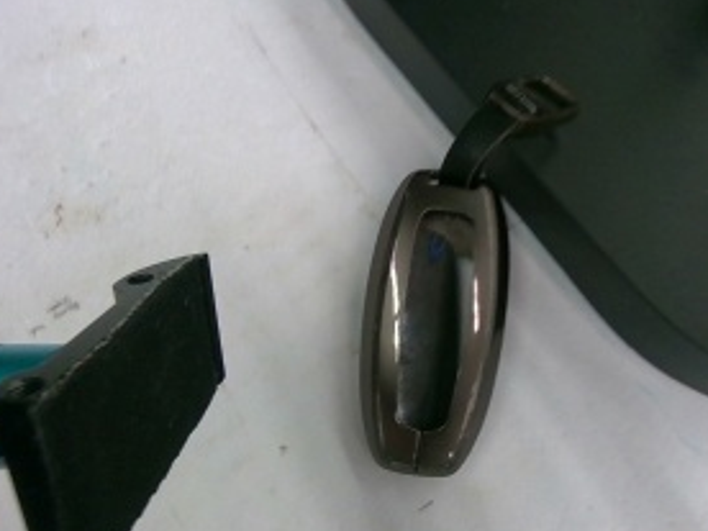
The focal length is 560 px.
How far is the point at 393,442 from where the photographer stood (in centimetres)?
15.4

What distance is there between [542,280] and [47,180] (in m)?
0.171

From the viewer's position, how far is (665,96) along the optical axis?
0.199 m

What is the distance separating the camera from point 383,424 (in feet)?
0.508

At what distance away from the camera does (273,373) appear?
177 mm

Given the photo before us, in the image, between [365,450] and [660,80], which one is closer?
[365,450]

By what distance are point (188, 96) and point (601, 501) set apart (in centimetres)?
19.5

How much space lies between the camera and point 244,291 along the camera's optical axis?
0.610ft

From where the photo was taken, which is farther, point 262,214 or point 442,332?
point 262,214

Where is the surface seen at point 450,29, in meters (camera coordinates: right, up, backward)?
(0.038, 0.092, -0.212)

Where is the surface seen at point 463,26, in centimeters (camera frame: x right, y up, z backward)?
(4.3, 9.3, -21.2)

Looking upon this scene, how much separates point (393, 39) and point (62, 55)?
124mm

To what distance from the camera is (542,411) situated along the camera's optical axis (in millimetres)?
168

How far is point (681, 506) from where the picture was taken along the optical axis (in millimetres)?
156

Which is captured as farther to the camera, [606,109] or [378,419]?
[606,109]

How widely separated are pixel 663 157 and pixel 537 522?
5.24 inches

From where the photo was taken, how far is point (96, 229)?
19.6cm

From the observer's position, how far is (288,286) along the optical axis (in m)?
0.185

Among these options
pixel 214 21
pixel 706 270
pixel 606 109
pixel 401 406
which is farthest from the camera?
pixel 214 21

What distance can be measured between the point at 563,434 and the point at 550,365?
0.021 metres

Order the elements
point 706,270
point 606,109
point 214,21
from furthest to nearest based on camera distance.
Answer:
point 214,21 → point 606,109 → point 706,270

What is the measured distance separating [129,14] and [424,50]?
120 mm

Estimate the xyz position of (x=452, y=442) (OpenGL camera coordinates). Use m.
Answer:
(0.027, -0.049, -0.152)
